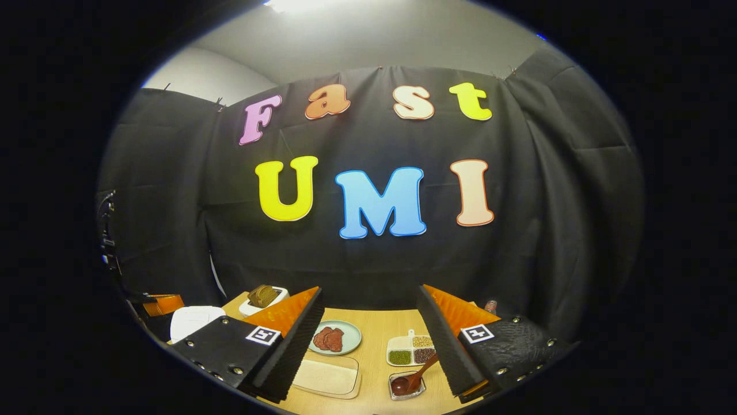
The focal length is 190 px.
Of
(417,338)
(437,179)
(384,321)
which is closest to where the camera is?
(417,338)

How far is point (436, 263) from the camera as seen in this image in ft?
2.298

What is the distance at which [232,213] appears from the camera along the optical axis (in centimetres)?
75.5

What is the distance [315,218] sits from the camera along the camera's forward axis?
74.2 cm

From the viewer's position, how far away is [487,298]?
658 millimetres

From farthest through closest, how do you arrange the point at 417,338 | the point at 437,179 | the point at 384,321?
1. the point at 437,179
2. the point at 384,321
3. the point at 417,338

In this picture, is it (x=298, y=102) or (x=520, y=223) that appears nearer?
(x=520, y=223)

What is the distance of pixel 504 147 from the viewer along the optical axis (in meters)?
0.633

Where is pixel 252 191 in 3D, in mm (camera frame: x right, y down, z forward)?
(-559, -110, 747)

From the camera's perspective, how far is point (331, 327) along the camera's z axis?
0.537m

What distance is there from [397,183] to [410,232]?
0.225m

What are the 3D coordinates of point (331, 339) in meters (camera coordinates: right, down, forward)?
(-0.129, 0.485, 0.467)

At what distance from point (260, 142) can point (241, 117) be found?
0.733ft

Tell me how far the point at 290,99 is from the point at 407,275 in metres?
1.124

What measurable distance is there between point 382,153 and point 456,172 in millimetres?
316

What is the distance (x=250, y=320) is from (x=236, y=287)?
110.9cm

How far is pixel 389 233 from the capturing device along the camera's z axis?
2.352 ft

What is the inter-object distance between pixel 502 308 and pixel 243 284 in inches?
53.79

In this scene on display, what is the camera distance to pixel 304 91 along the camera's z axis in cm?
72.4

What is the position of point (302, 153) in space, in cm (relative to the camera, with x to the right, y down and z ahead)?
(-29.5, -28.7, 73.6)

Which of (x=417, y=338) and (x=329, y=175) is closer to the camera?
(x=417, y=338)

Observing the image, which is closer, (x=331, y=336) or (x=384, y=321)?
(x=331, y=336)

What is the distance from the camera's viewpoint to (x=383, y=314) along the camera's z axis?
24.43 inches
